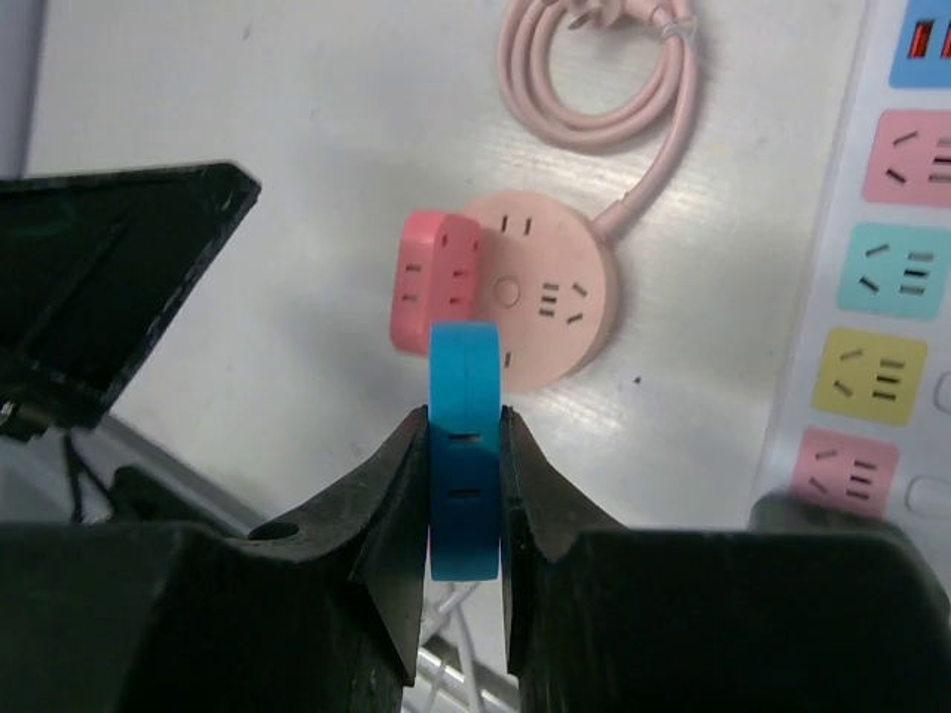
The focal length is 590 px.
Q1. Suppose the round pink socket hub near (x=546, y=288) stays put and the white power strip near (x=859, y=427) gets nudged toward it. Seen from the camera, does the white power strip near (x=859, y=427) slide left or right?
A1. Left.

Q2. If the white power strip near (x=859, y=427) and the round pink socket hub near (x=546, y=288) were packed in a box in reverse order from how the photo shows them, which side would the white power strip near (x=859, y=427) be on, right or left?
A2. Left.

